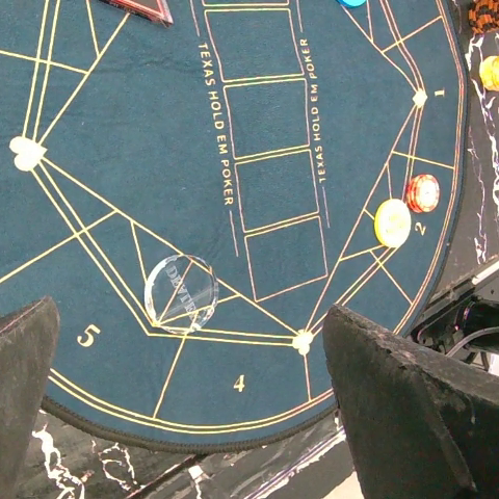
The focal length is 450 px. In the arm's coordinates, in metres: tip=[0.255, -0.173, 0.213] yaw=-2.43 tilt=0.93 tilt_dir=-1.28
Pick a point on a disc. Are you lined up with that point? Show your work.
Disc: pixel (393, 220)
Where the gripper would land if lowered straight down: (58, 264)
Gap right in the image ~ 0.345 m
Gap up in the image ~ 0.035 m
Image right, in the arm's axes = (cos(yaw), sin(yaw)) = (cos(-2.43), sin(-2.43)) = (-0.757, -0.653)
Image up, in the arm's axes = (-sin(yaw), cos(yaw)) = (0.653, -0.757)
Move = gap right * image right + gap up * image up = 0.345 * (-0.757, -0.653) + 0.035 * (0.653, -0.757) = (-0.238, -0.252) m
Target = tip + move = (0.255, -0.173) + (-0.238, -0.252) = (0.017, -0.425) m
Distance to move = sqrt((-0.238)**2 + (-0.252)**2) = 0.347 m
Lined up (within 0.02 m)? 0.347 >= 0.02, so no
